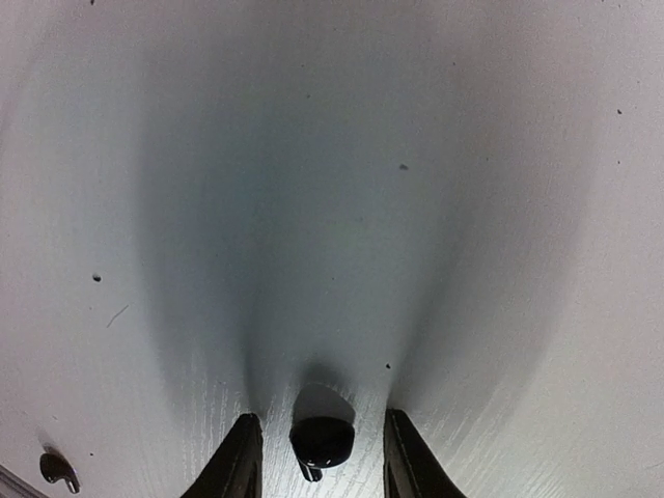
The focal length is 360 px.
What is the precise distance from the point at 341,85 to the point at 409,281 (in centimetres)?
4.6

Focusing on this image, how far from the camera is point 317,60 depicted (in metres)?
0.067

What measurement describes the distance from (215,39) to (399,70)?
1.60 inches

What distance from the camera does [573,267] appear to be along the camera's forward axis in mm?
76

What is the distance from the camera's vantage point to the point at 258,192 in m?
0.077

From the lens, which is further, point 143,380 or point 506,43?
point 143,380

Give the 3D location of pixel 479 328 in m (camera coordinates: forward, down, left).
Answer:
(0.083, 0.020, -0.039)

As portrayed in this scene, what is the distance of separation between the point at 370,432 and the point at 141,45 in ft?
0.399

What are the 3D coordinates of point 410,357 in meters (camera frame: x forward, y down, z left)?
(0.087, 0.028, -0.022)

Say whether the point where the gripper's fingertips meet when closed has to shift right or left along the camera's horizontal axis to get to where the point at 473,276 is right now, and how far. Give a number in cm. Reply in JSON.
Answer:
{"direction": "right", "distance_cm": 3.6}

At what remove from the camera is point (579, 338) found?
3.22 inches

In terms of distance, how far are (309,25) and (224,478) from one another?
0.096 meters

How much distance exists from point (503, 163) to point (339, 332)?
0.055m

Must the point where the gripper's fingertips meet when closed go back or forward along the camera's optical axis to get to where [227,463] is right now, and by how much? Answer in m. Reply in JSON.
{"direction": "back", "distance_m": 0.026}

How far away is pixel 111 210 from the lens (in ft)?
0.267

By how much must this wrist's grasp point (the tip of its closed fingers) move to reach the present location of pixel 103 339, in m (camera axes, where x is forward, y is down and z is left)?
(0.002, -0.024, 0.069)

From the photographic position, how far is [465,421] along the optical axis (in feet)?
0.306

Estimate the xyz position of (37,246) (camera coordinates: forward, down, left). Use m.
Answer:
(0.087, -0.001, 0.090)

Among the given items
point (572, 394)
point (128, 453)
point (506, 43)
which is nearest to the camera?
point (506, 43)

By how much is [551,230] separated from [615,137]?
0.030 metres

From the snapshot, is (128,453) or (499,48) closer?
(499,48)

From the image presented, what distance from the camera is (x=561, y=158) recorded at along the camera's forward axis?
6.8cm

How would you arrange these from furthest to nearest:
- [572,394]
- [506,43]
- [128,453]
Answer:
[128,453]
[572,394]
[506,43]

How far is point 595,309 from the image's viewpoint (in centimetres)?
7.9

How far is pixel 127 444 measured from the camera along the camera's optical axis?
112mm

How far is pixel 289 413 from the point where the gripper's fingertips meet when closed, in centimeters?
1.1

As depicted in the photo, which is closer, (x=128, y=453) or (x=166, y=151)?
(x=166, y=151)
